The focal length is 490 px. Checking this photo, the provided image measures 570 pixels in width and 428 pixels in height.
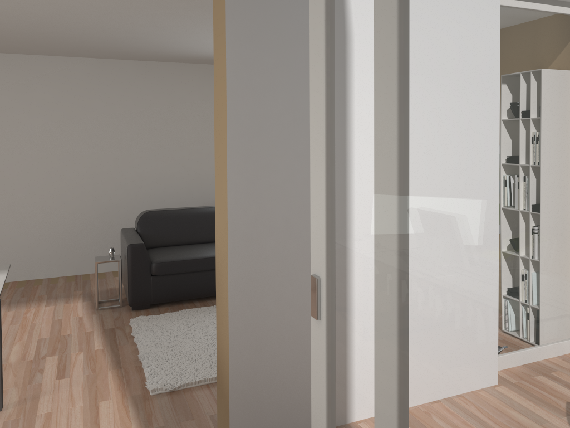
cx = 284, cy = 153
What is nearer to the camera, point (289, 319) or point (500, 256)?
point (500, 256)

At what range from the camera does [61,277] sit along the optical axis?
5847mm

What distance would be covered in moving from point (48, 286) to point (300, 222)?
13.3ft

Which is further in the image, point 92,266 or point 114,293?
point 92,266

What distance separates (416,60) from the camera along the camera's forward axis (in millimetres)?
1276

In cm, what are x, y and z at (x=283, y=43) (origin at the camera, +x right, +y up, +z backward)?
(-1, 58, -260)

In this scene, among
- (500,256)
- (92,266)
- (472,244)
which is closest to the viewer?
(500,256)

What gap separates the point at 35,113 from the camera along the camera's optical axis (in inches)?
225

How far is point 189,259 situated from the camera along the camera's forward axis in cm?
481

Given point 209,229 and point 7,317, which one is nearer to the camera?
point 7,317

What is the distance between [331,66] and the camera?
1706 mm

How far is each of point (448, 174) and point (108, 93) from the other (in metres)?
5.54

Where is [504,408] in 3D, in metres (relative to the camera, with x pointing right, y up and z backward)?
(0.46, -0.53, -1.03)

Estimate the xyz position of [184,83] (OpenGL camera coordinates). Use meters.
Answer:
(-1.31, 0.91, -6.38)

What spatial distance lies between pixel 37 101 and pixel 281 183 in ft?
14.1

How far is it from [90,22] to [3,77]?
2.15 metres

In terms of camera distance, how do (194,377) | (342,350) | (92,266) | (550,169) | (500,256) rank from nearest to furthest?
(550,169), (500,256), (342,350), (194,377), (92,266)

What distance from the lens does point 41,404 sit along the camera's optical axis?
3029 mm

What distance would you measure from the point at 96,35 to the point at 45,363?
2875mm

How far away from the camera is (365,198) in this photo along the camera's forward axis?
152 centimetres

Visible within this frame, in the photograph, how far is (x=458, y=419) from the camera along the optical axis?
1.15 meters

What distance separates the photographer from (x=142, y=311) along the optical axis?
15.3ft

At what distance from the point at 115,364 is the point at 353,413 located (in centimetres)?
253
